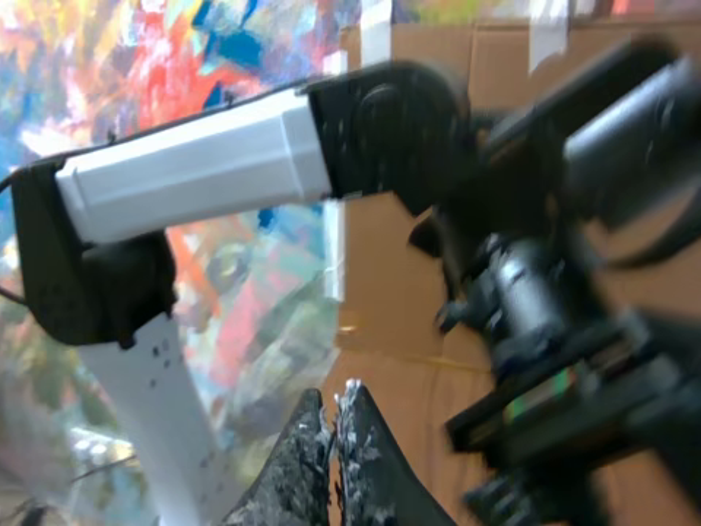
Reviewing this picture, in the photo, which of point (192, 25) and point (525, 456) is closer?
point (525, 456)

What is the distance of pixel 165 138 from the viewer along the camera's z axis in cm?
24.0

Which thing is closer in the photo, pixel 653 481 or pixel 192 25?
pixel 653 481

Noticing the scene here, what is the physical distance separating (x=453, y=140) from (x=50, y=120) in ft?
3.663

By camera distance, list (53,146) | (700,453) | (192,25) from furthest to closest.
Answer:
(53,146) > (192,25) > (700,453)

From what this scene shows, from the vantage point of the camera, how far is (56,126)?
3.331 feet

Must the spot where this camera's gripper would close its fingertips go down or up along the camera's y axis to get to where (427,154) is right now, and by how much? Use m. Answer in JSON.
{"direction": "up", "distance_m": 0.080}

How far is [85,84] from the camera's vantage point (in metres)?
0.953

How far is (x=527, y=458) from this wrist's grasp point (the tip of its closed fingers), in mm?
106

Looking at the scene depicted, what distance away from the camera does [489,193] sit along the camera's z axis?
216 mm

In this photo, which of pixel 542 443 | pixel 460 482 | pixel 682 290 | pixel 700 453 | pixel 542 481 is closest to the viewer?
pixel 700 453

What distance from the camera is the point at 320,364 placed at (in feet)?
3.372

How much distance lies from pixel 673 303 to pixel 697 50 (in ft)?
1.198

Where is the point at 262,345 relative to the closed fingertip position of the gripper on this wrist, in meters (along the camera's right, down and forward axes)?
(-0.195, 0.151, 0.965)

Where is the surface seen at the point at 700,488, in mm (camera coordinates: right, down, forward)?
(94, 61, 132)

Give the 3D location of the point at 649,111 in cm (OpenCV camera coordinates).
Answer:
(11.4, -5.8, 18.6)

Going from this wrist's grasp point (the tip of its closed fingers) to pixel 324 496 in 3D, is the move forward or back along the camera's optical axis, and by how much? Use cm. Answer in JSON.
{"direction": "back", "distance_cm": 3.4}

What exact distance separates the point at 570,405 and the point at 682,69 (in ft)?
0.434

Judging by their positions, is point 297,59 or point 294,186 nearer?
point 294,186

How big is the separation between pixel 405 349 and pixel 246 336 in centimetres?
36.4

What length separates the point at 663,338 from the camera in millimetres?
150

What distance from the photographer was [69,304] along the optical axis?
0.289 metres

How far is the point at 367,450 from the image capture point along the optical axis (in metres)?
0.070

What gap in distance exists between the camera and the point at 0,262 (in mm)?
1228

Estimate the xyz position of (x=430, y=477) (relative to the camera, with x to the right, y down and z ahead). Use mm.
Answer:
(111, 301, 674)

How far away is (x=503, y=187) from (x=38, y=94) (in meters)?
1.145

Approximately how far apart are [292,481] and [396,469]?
0.014 metres
